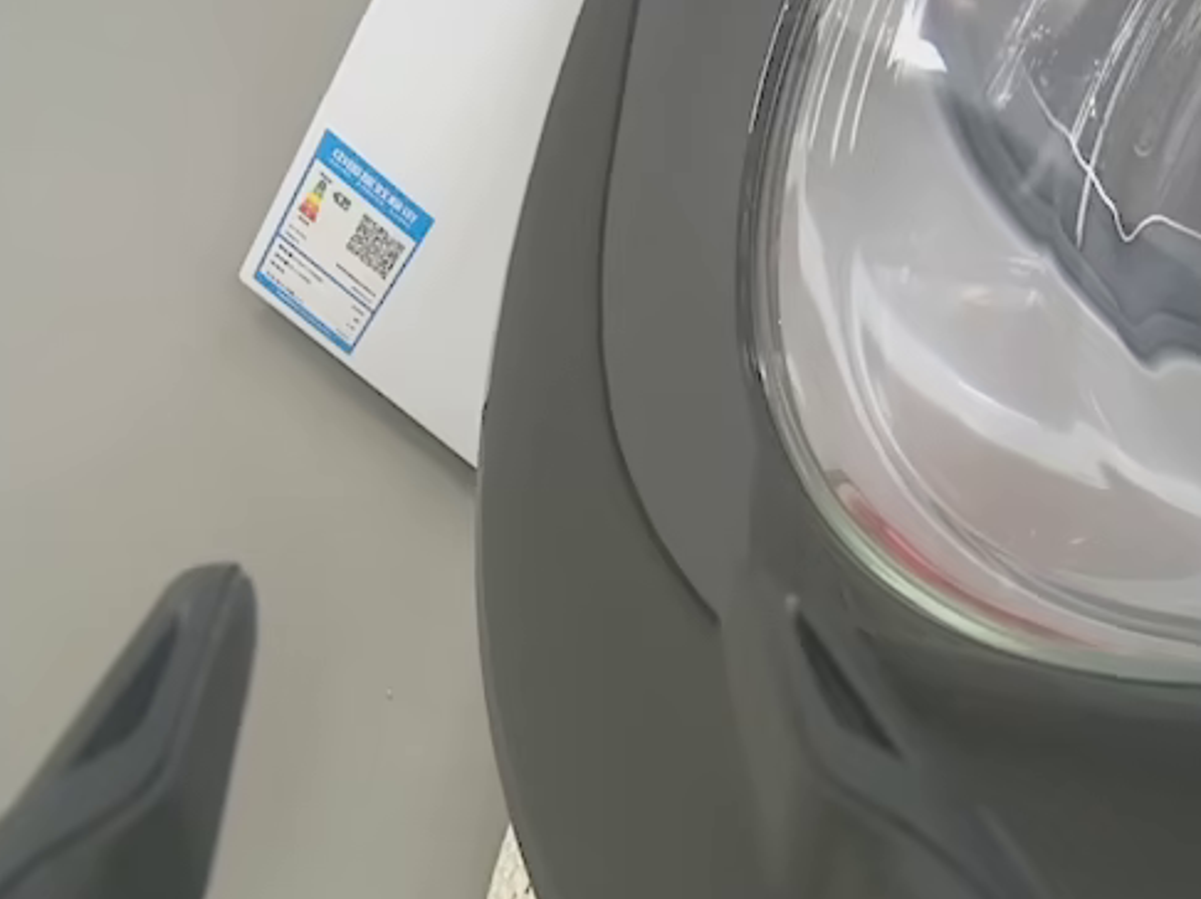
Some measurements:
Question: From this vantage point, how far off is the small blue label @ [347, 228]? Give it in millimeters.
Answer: That's 595 millimetres.

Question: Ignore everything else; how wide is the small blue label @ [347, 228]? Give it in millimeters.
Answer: About 64 millimetres.

